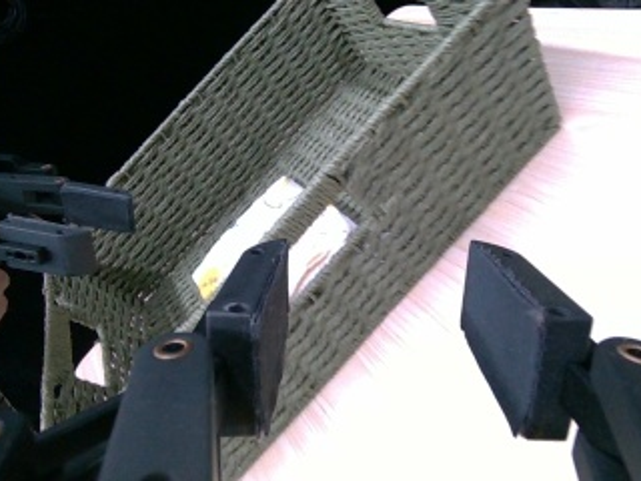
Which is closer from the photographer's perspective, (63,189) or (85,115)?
(63,189)

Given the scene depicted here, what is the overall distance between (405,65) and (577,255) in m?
0.258

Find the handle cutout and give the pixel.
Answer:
(311,235)

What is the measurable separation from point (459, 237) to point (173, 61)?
2.759 ft

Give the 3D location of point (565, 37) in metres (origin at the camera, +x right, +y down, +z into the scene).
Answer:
(0.204, -0.169, 0.353)

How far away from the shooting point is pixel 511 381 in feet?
0.254

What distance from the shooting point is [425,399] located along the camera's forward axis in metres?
0.263

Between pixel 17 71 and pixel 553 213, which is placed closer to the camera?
pixel 553 213

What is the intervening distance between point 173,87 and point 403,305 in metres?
0.847

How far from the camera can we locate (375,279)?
0.940 ft

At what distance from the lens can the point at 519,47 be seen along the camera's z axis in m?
0.259

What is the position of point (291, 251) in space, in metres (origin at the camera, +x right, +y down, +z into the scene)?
(-0.023, 0.009, 0.358)

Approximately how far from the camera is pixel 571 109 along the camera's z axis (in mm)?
312

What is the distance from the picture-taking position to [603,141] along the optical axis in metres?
0.284

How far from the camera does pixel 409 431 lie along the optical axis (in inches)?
10.19

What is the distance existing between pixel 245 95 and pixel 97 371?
341 millimetres

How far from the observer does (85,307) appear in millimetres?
398

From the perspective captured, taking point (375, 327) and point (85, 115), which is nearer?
point (375, 327)
